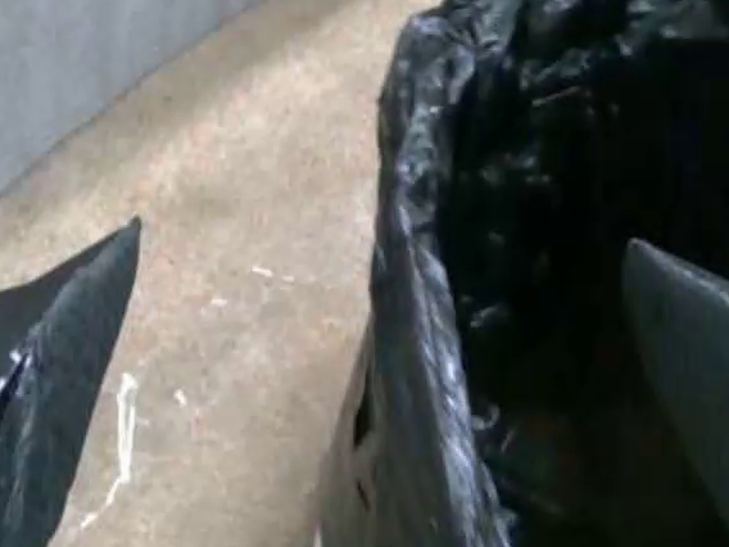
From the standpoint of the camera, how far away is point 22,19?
355 mm

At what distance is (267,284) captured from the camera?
1.490 feet

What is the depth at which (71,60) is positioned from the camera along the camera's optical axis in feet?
1.32

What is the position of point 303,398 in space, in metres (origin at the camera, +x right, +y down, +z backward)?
(-0.042, 0.063, -0.427)

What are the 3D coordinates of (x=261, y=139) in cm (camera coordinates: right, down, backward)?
(-8.4, -8.2, -50.4)

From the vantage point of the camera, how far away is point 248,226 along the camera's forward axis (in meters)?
0.47

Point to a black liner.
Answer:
(615, 121)

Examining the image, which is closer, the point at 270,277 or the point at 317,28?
the point at 270,277

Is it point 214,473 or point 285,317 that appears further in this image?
point 285,317

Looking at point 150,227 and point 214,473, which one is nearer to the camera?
point 214,473

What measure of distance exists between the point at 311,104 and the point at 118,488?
281mm

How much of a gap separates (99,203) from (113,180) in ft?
0.06

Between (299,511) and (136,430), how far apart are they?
110 millimetres

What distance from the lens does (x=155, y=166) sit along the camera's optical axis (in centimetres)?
46.7

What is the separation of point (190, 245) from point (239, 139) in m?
0.09

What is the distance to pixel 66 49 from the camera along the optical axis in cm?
39.4

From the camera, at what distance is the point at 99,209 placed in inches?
17.29

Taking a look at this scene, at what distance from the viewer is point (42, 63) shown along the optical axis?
1.260 feet
